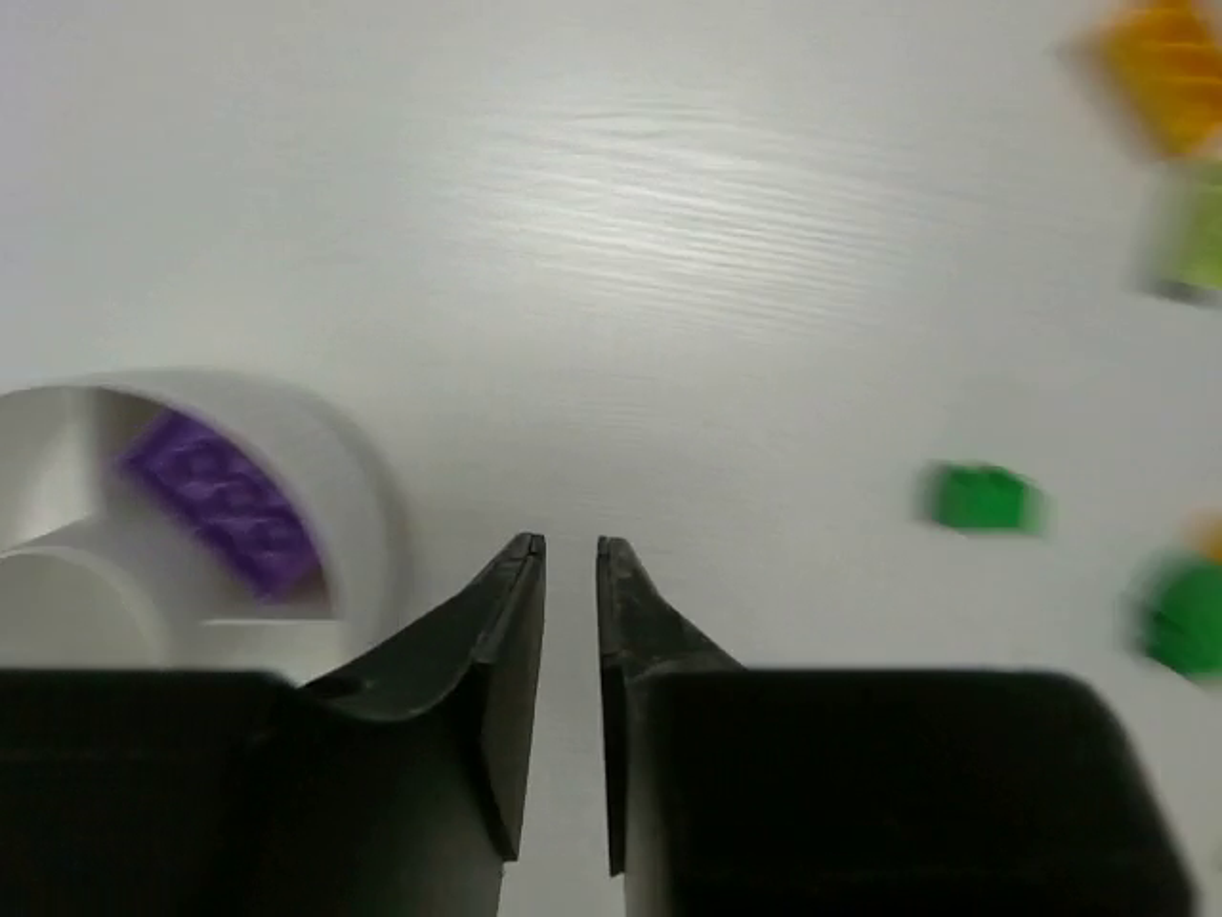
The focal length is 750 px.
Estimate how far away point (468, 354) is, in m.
0.309
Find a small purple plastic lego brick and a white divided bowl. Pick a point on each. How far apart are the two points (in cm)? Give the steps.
Small purple plastic lego brick: pixel (180, 459), depth ≈ 23.1 cm
White divided bowl: pixel (107, 587), depth ≈ 20.5 cm
Gap across the image ≈ 3.6 cm
Depth gap = 23.1 − 20.5 = 2.6 cm
Straight-line distance = √(gap across the image² + depth gap²) = √(3.6² + 2.6²) = 4.4 cm
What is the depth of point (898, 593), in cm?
33.4
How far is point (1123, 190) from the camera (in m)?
0.305
